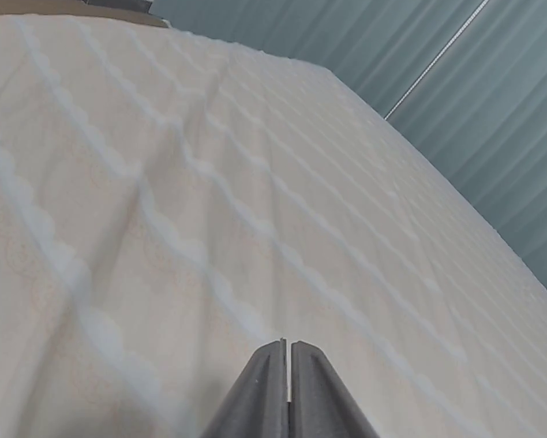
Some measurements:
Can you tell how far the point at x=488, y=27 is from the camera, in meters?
Around 0.95 m.
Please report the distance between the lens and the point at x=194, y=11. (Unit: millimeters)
About 1534 mm from the camera.
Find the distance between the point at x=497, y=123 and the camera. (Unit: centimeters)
Its depth is about 108 cm.
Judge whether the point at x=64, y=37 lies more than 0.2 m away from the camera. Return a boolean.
True
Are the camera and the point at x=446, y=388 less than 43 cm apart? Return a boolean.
True
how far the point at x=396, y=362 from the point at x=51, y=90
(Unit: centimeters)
Straight line: 38 cm.
